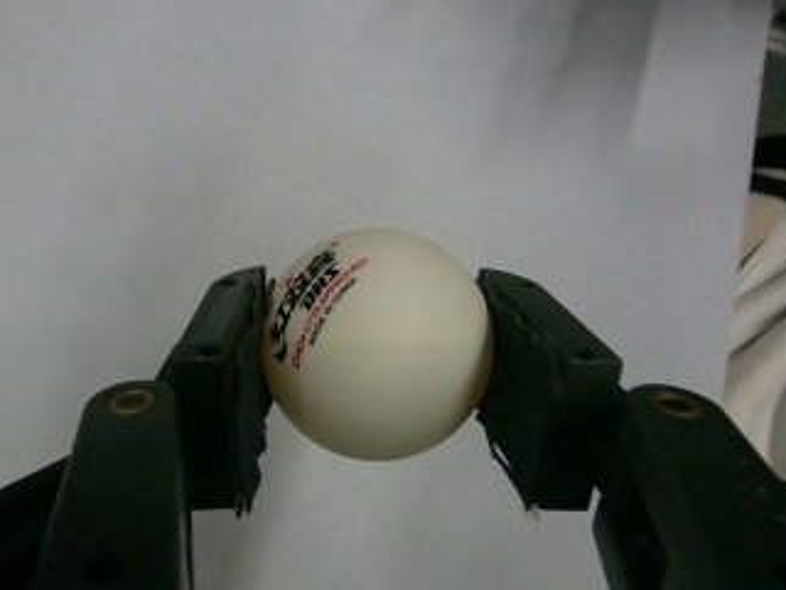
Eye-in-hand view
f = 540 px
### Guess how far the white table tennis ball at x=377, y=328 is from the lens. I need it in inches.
3 in.

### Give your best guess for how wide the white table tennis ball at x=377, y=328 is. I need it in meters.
0.03 m.

